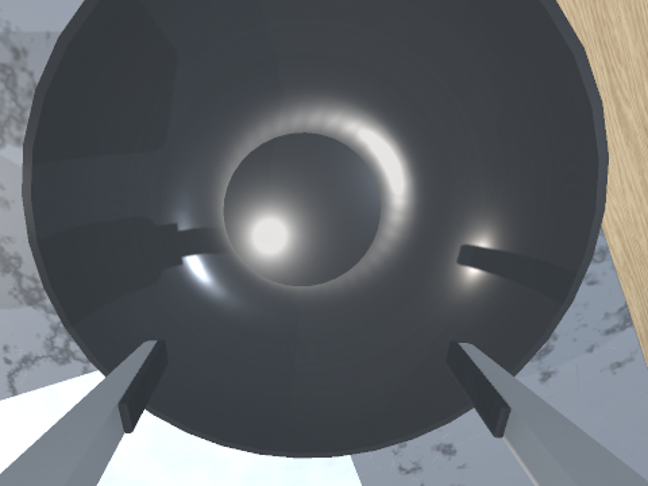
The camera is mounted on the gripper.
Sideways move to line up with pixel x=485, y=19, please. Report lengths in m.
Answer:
0.06 m right
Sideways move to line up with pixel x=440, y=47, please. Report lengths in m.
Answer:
0.05 m right
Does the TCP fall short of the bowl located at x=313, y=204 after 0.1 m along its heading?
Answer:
Nope
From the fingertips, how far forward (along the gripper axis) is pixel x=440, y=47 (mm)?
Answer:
59 mm
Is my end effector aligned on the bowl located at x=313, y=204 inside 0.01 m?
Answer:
Nope
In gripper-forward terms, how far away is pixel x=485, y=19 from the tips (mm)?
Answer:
46 mm
